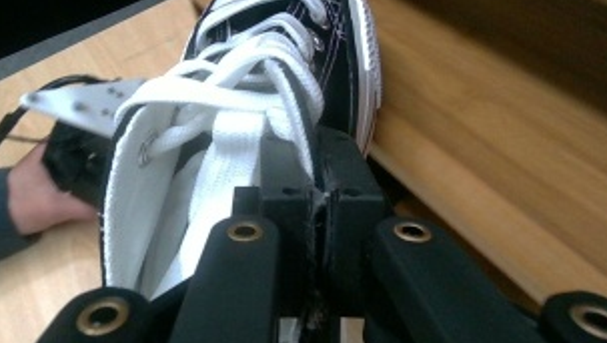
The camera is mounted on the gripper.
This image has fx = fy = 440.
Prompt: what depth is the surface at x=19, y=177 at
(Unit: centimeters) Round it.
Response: 34 centimeters

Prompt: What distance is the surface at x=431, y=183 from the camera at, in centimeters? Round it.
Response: 18 centimeters

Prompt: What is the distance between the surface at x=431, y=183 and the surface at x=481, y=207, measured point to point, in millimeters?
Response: 20 millimeters

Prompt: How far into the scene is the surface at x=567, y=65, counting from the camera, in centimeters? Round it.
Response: 22 centimeters

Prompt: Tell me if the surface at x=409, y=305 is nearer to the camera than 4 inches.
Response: Yes

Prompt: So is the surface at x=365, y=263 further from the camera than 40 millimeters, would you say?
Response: Yes

